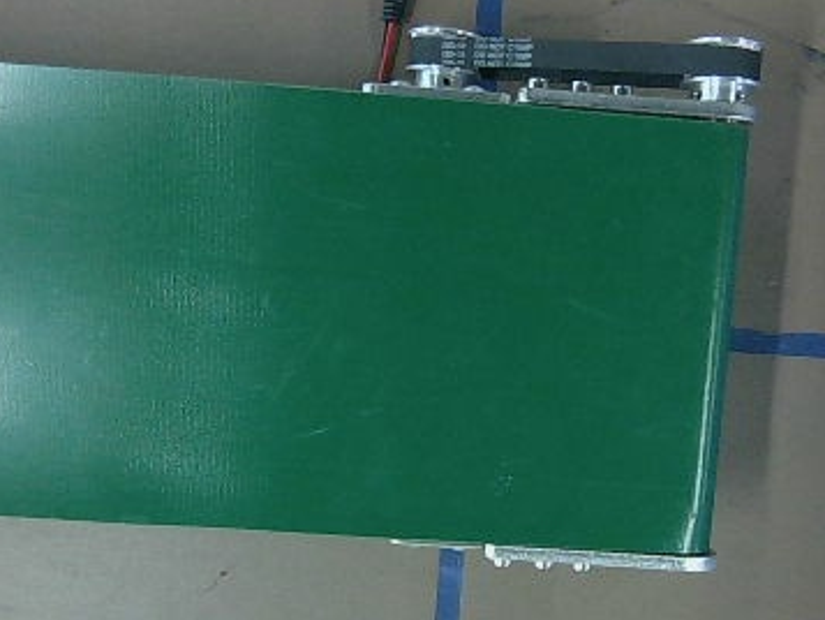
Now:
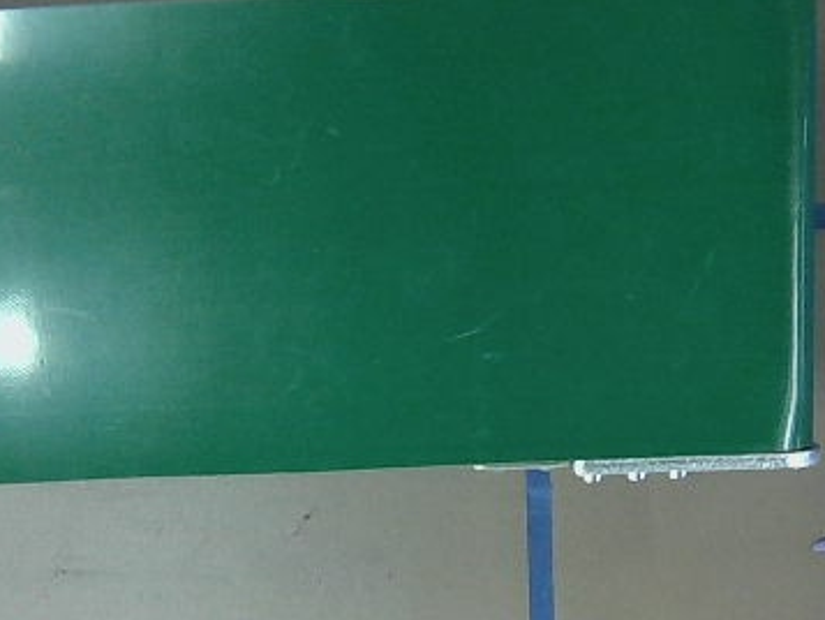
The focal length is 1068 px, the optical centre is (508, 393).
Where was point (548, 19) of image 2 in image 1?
[505, 136]
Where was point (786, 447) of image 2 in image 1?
[685, 551]
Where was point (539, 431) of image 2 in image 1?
[456, 513]
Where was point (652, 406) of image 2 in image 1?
[564, 500]
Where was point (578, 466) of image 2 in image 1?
[489, 549]
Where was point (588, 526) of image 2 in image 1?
[493, 608]
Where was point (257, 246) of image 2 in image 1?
[209, 311]
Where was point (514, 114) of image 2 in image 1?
[463, 218]
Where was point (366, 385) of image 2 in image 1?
[296, 452]
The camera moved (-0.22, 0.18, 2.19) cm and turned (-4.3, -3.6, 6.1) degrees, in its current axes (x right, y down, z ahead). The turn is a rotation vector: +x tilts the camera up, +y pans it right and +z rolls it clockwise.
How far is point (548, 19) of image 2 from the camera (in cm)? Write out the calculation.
Match in image 1: (505, 136)
Lens distortion: small
Corrected for the turn = (505, 136) rotated by (4.3, 3.6, -6.1) degrees = (540, 48)
Disparity in y = 48 − 19 = 29 px
Pixels from centre = 48 − 393 = -345 px
Depth = (focal length × move down − pixels from centre × move ahead) ÷ disparity = (1068 × 0.18 − (-345) × 2.19) ÷ 29 = (192.24 − (-755.55)) ÷ 29 = 947.79 ÷ 29 = 32.7 cm
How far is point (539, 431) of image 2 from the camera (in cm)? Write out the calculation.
Match in image 1: (456, 513)
Lens distortion: small
Corrected for the turn = (456, 513) rotated by (4.3, 3.6, -6.1) degrees = (532, 434)
Disparity in x = 532 − 539 = -7 px, too small to triangulate
Depth by eye ≈ 34.7 cm
